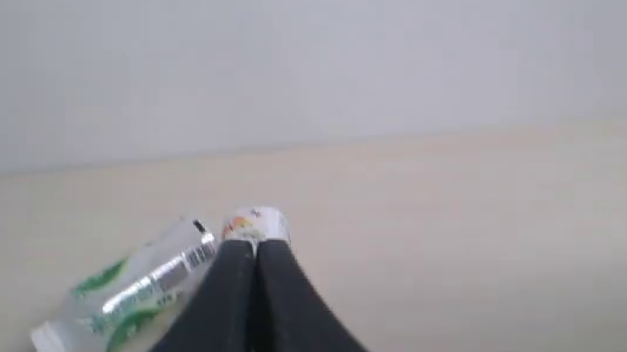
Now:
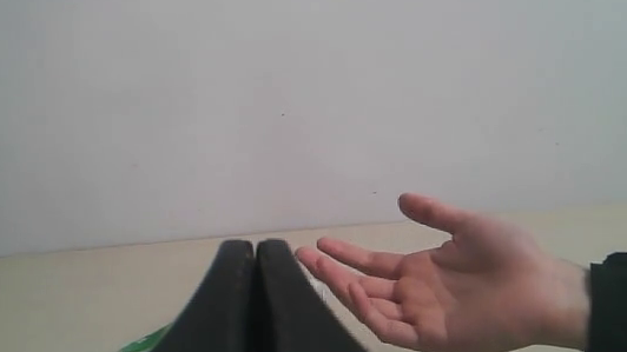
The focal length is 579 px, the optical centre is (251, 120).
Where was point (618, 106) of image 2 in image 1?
[589, 20]
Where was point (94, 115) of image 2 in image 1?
[37, 29]
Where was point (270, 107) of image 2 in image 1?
[229, 21]
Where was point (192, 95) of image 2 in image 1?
[144, 7]
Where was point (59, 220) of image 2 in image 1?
[7, 139]
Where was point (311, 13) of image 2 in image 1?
out of view
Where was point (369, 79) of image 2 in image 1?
out of view
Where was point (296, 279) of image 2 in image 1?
on the gripper
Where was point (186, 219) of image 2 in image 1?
[143, 137]
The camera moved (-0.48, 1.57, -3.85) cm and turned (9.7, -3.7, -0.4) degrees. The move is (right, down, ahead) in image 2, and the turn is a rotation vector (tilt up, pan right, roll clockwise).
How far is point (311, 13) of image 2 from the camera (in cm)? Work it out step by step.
Match in image 1: out of view, so can't triangulate
Depth by eye ~ 67.2 cm
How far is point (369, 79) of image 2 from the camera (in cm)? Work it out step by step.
Match in image 1: out of view, so can't triangulate
Depth by eye ~ 68.4 cm
